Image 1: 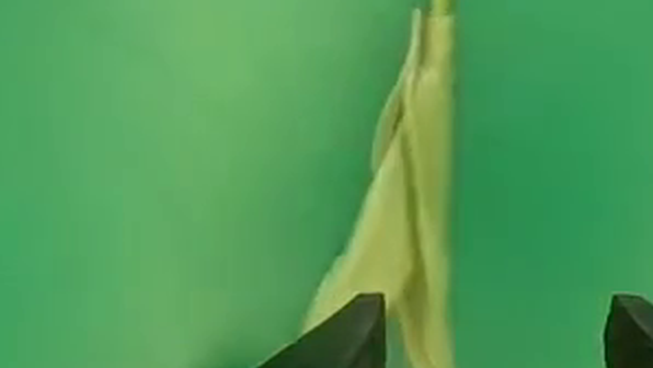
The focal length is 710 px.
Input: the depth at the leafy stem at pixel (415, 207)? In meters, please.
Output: 0.175 m from the camera.
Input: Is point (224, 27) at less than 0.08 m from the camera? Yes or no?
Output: no
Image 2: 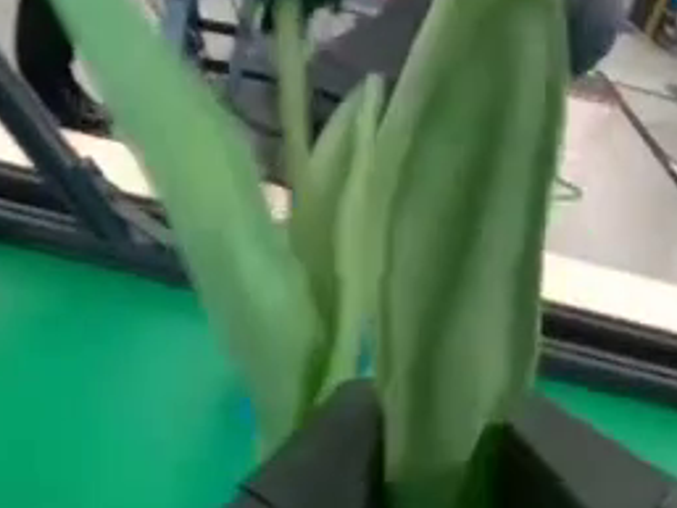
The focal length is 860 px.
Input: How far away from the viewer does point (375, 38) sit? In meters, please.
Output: Around 0.393 m.
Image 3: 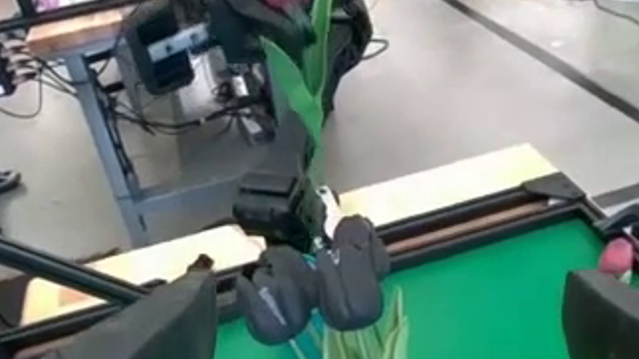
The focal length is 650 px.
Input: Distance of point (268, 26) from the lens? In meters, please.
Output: 0.444 m, roughly.
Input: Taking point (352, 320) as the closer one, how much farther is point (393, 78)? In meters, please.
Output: That's about 2.830 m.
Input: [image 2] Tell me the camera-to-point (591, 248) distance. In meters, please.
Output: 2.858 m from the camera.
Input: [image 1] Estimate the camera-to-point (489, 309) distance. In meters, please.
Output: It's 0.183 m away.
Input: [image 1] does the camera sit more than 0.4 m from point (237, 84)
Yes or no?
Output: no
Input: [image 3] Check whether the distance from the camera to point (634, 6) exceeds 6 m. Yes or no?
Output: no
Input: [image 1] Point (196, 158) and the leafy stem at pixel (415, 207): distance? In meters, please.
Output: Close to 0.056 m.
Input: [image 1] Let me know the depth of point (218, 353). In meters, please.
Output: 0.191 m or so.
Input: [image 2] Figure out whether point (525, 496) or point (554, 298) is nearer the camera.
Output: Point (525, 496), I think.
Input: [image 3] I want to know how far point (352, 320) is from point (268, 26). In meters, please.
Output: Around 0.216 m.
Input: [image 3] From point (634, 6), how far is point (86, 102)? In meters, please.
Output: Around 2.913 m, point to point.
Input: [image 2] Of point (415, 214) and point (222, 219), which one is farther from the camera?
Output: My answer is point (222, 219).
